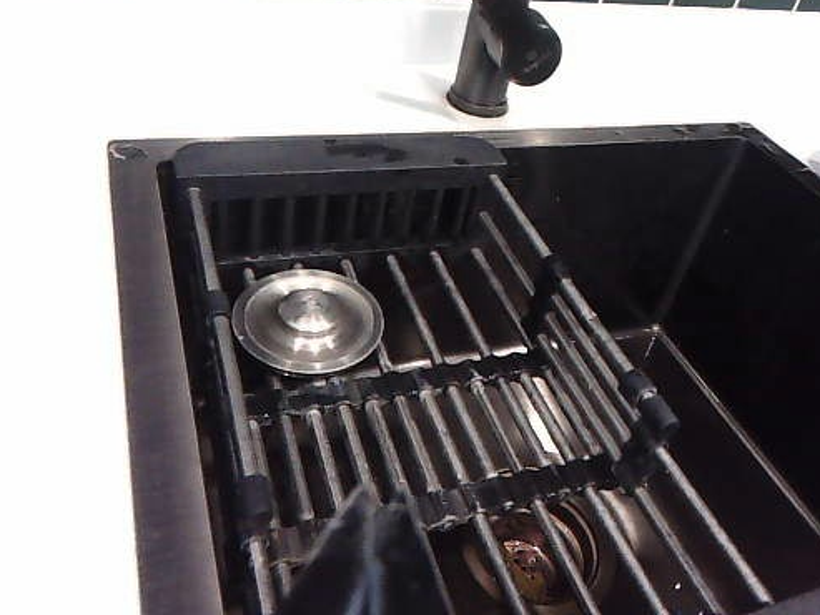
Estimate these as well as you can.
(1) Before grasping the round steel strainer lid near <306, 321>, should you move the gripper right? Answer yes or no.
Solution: no
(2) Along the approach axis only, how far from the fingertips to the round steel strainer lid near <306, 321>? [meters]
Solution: 0.279 m
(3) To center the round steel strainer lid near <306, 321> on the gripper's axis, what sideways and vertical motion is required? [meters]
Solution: 0.078 m to the left, 0.179 m down
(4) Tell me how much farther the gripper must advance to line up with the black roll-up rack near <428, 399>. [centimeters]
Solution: 25.3 cm
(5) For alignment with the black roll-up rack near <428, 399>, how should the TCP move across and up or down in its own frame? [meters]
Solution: 0.009 m to the left, 0.213 m down
